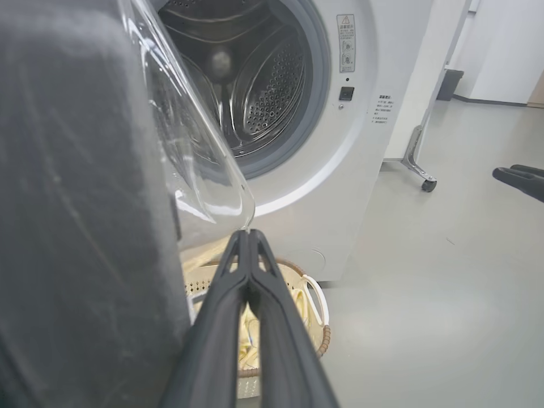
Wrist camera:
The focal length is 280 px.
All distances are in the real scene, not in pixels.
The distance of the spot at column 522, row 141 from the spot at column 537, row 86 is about 1.71 m.
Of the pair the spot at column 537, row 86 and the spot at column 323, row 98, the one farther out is the spot at column 537, row 86.
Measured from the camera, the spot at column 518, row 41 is 2.82 m away.
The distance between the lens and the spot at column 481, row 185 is 1.33 m.
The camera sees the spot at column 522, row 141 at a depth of 1.99 m.
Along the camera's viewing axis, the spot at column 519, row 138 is 2.05 m out.
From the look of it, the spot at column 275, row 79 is 0.45 m from the camera.
